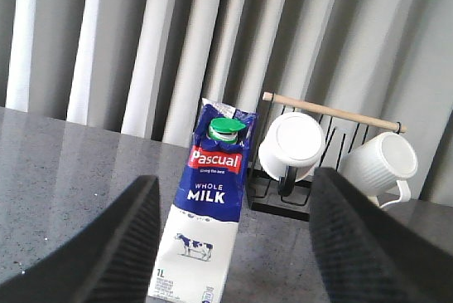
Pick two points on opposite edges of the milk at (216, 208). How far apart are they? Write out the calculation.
Physical size ≈ 6.6 cm
Endpoints: (174, 197), (240, 215)
Apparent size = √((240 - 174)² + (215 - 197)²) = 68 px
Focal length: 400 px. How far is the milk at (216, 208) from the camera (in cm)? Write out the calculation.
Depth = focal length · physical size / apparent size = 400 · 6.6 / 68 = 38.8 cm
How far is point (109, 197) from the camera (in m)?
0.580
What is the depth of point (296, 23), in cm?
80.1
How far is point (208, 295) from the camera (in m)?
0.417
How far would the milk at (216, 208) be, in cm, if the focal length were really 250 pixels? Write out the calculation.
Depth = focal length · physical size / apparent size = 250 · 6.6 / 68 = 24.3 cm
